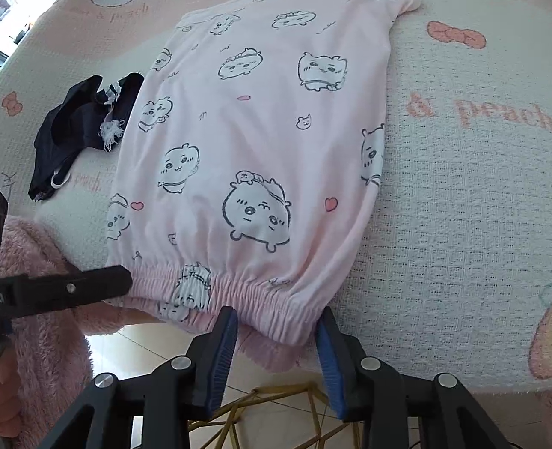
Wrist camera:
From where this photo was taken, how far away is the patterned blanket @ 488,208?
(A) 10.4 centimeters
(B) 5.3 centimeters
(C) 20.5 centimeters
-> A
From where this photo was taken, how far away is the pink garment @ 257,148?
(A) 22.4 centimeters
(B) 34.5 centimeters
(C) 9.4 centimeters
(D) 14.5 centimeters
-> D
From where this photo was taken, how far away is the dark garment @ 78,130?
(A) 37.2 centimeters
(B) 24.2 centimeters
(C) 15.7 centimeters
-> B
From where this photo was taken, how far away is the spot at pixel 210,53?
(A) 19.5 centimeters
(B) 38.7 centimeters
-> A
